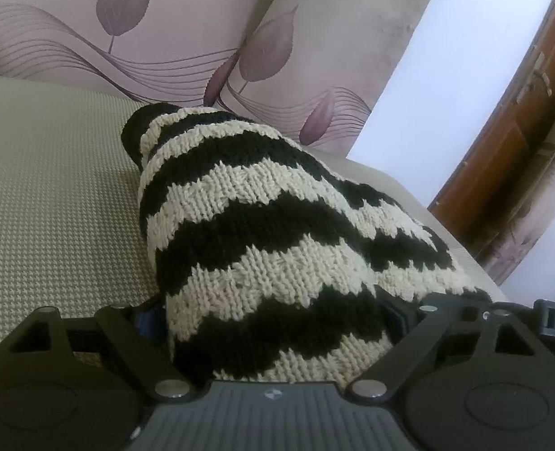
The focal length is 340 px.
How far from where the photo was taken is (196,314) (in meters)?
0.096

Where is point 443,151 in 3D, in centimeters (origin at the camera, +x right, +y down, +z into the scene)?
(38.1, -16.6, 67.5)

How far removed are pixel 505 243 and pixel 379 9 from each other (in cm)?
103.6

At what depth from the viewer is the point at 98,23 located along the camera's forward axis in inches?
9.48

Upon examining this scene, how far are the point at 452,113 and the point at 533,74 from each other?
38.0 cm

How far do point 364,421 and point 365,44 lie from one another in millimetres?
437

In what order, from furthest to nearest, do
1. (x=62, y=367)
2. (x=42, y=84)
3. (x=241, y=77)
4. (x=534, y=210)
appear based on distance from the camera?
(x=534, y=210) → (x=241, y=77) → (x=42, y=84) → (x=62, y=367)

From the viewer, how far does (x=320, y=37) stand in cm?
33.3

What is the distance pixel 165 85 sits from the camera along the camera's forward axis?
1.067ft

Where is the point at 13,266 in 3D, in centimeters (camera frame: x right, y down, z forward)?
(-11.7, 2.0, 11.2)

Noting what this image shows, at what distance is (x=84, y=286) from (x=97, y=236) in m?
0.034

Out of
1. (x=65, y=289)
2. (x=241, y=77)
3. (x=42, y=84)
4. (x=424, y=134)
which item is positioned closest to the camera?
(x=65, y=289)

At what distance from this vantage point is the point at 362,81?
430mm

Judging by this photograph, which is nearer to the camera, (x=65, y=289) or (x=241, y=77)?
(x=65, y=289)

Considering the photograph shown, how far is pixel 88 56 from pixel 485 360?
36.8 centimetres

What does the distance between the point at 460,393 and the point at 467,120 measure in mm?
756

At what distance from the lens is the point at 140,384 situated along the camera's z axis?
6.3 cm

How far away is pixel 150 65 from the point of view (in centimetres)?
30.1

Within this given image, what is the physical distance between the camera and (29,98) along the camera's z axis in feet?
0.703

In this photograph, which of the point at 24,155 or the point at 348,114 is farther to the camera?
the point at 348,114

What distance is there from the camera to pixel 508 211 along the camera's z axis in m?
0.988

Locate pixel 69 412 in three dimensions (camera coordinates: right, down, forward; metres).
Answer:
(-0.041, 0.038, 0.048)
